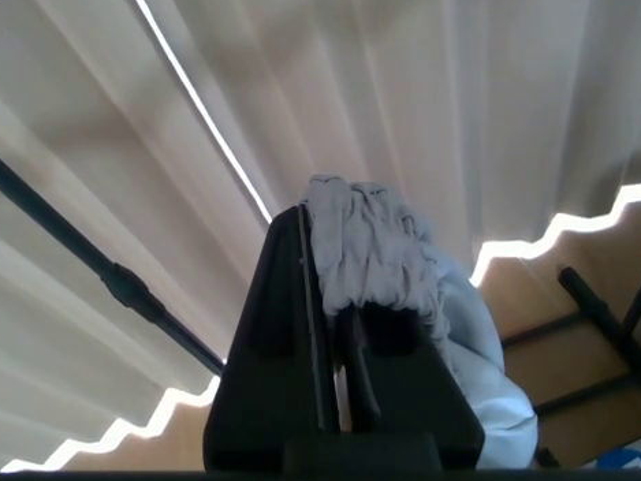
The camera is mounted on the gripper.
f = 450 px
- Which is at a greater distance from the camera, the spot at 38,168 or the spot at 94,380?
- The spot at 94,380
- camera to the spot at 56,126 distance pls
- 55.5 cm
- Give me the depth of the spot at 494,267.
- 122.3 cm
